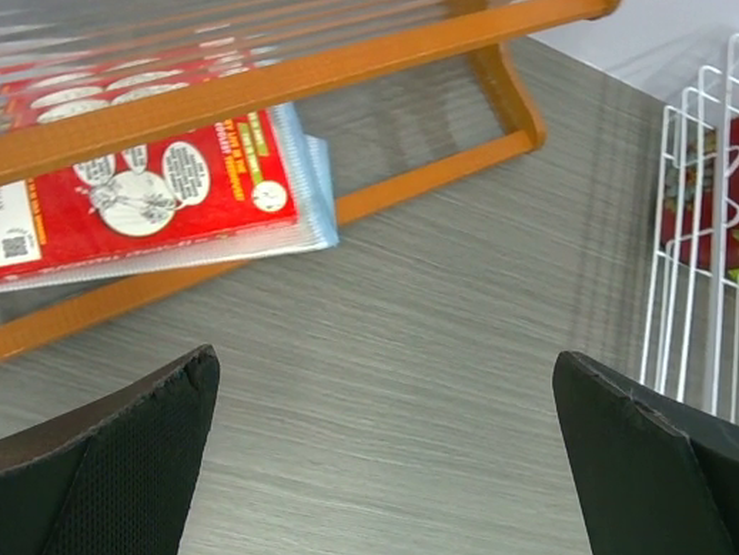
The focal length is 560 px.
### Locate an orange-brown wooden slatted shelf and estimate the distance from the camera (cm).
304,82, 30.3 centimeters

### How far is point 585,311 from where the picture was taken? Answer in cm.
49.7 centimeters

### Distance of point 487,415 from camera < 110 centimeters? Answer yes or no.
yes

